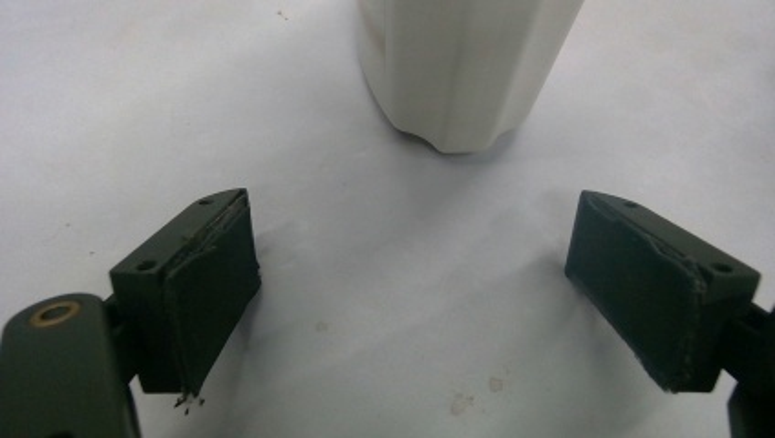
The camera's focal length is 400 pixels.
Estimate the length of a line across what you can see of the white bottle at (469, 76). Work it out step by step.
True size ≈ 5.4 cm
Endpoints: (366, 76), (545, 76)
Size in the image = 545 − 366 = 179 px
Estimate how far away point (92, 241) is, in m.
0.105
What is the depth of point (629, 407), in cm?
9.1
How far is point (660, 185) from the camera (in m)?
0.117
